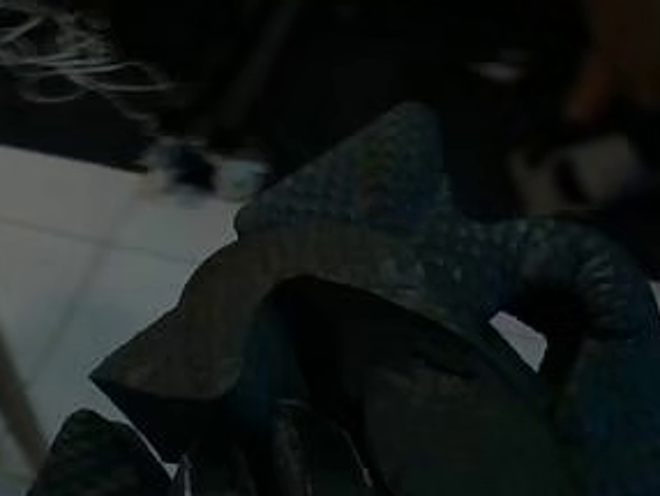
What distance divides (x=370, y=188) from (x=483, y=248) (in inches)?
0.81

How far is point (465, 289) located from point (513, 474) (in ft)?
0.084

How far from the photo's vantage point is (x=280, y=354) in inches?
4.42

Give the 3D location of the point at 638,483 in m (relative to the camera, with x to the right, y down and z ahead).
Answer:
(0.040, 0.031, 0.129)

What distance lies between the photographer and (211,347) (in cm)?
11.0

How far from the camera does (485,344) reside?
11.8 cm

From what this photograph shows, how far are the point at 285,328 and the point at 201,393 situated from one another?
16 mm

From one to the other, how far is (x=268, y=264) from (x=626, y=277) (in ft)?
0.167

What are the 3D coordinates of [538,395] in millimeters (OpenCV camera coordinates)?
(25, 18, 121)

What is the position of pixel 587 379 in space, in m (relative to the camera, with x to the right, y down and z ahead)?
(0.034, 0.018, 0.131)

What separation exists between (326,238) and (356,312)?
13mm

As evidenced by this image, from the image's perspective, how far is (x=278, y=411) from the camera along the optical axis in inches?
3.96

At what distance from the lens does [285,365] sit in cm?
11.1

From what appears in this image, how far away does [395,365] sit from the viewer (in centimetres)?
11.6

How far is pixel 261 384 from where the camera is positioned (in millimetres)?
106

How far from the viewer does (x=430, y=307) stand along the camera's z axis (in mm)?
116

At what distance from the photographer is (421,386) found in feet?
0.379
